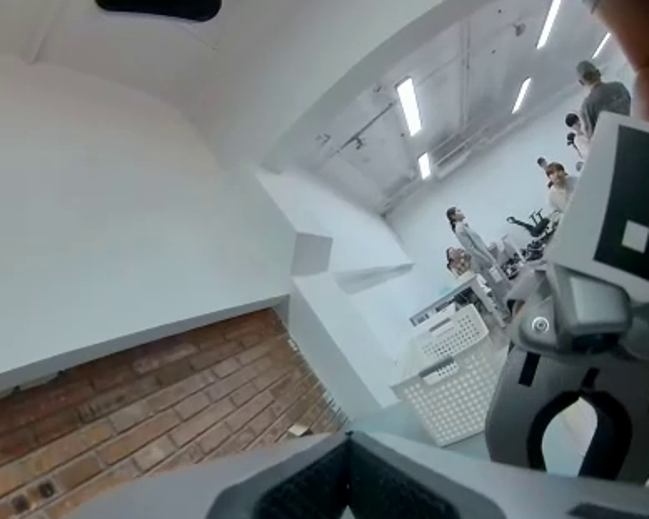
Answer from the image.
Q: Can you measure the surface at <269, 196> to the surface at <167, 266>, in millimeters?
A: 591 mm.
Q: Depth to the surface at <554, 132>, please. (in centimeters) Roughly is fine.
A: 400 cm.
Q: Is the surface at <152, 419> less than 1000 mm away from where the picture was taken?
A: Yes.
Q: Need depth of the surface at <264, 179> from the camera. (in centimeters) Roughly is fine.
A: 130 cm.
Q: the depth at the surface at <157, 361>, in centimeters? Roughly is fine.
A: 65 cm.
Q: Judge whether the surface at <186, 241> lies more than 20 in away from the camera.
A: Yes.
